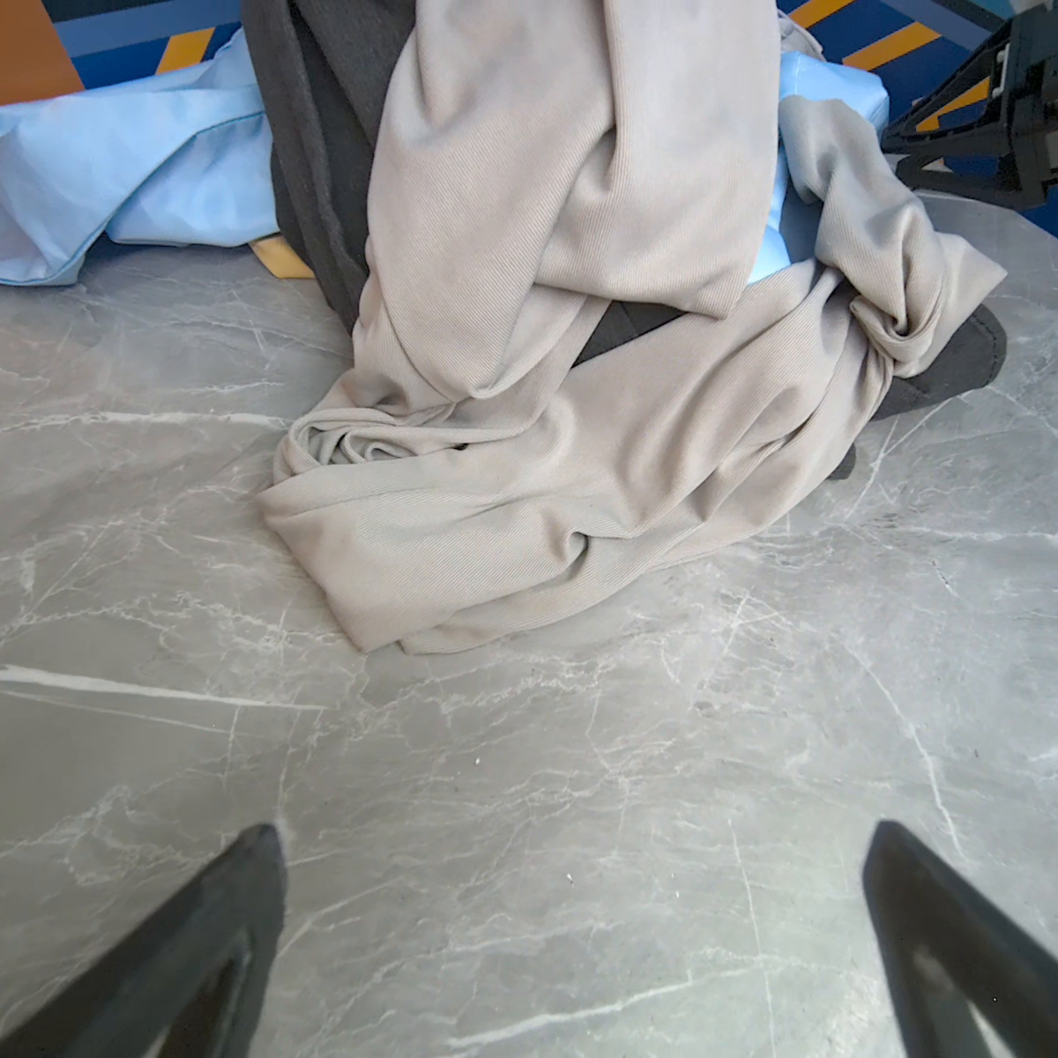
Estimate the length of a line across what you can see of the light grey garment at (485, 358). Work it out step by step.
True span ≈ 26.6 cm
Opposite edges: (282, 536), (776, 106)
Span in pixels = √((776 − 282)² + (536 − 106)²) = 655 px
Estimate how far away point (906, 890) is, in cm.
8.5
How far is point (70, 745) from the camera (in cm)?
22.0
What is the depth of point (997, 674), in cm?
28.0
